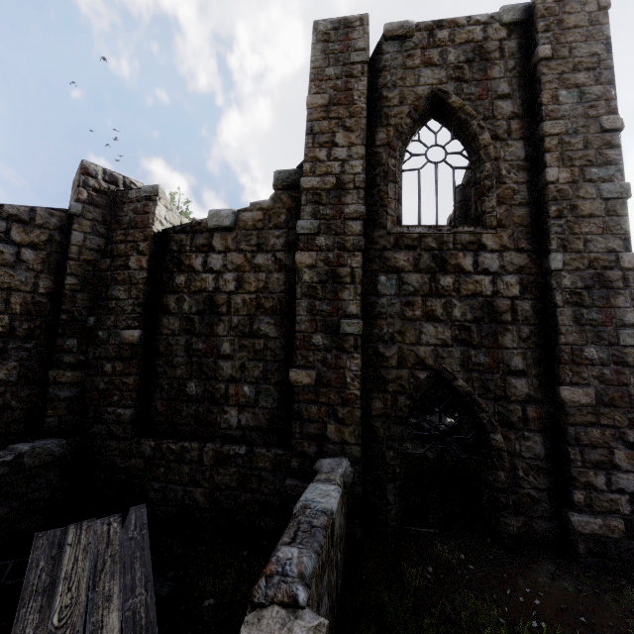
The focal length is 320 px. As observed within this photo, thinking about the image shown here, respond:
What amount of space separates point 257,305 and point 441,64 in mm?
6672

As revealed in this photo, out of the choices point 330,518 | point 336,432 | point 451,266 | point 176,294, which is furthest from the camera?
point 176,294

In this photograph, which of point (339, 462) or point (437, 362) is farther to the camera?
point (437, 362)

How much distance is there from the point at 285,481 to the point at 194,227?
228 inches

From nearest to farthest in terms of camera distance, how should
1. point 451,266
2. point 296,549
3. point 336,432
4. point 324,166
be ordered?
point 296,549 → point 336,432 → point 451,266 → point 324,166

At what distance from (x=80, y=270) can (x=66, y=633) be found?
20.3ft

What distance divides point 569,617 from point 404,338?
4.31 m

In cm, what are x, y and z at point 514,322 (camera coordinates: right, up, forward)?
(369, -10, 592)

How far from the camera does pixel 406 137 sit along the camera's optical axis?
23.2 ft

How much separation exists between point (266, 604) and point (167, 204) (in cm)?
795

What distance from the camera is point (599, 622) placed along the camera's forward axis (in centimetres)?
396

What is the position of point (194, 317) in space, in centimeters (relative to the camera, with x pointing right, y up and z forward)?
(-270, -1, 700)

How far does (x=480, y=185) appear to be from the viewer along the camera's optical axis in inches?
259

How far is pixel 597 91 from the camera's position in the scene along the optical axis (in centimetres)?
604

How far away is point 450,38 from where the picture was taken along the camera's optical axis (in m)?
7.07

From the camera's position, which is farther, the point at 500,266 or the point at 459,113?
the point at 459,113

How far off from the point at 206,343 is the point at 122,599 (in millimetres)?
4149

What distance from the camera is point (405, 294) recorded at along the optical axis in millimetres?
6297

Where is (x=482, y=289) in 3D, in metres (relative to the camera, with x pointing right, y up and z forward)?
(3.19, 0.52, 6.10)

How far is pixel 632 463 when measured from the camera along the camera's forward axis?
5062mm

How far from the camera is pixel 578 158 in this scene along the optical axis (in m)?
5.91

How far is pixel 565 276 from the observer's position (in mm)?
5617

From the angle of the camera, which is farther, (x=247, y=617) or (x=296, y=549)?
(x=296, y=549)
